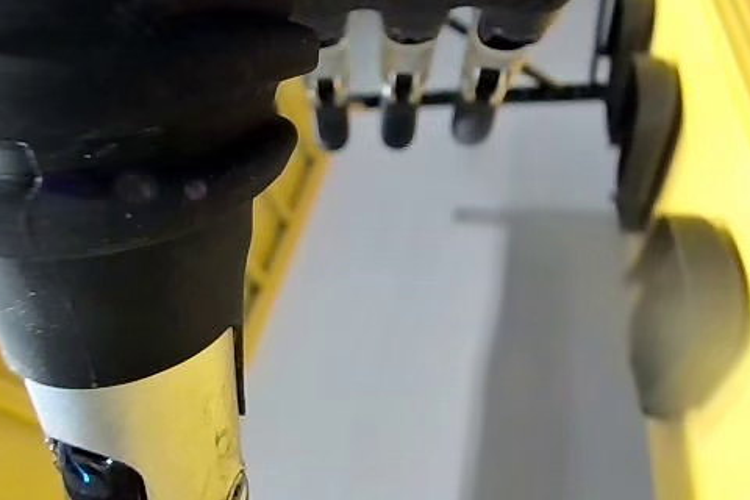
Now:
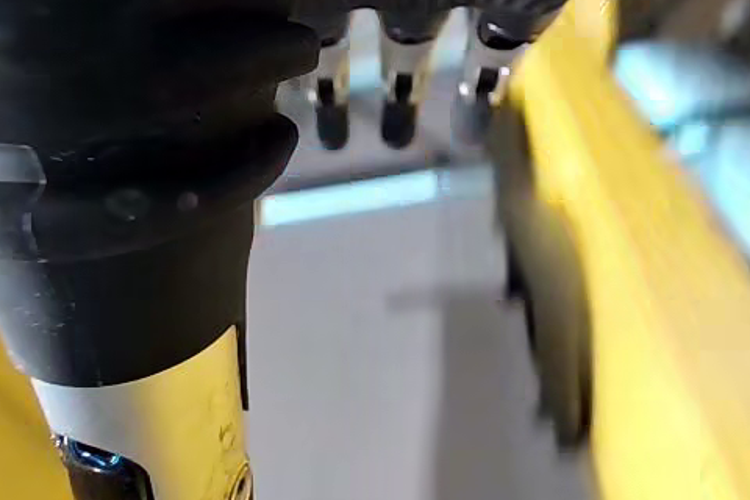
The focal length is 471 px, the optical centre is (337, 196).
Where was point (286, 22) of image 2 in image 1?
on the gripper
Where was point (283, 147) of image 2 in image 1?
on the gripper
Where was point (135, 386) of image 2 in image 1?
on the gripper
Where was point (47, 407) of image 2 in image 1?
on the gripper
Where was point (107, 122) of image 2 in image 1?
on the gripper
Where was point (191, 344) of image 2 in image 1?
on the gripper
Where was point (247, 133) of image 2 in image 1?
on the gripper
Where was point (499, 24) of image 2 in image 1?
on the gripper
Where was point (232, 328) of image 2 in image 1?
on the gripper
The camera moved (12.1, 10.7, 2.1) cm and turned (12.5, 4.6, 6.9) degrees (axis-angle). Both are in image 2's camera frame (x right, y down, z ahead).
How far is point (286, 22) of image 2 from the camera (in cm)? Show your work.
Same point in image 1: it moves with the camera, so can't triangulate
Estimated depth ≈ 6.6 cm
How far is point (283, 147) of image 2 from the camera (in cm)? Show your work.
Same point in image 1: it moves with the camera, so can't triangulate
Estimated depth ≈ 7.6 cm
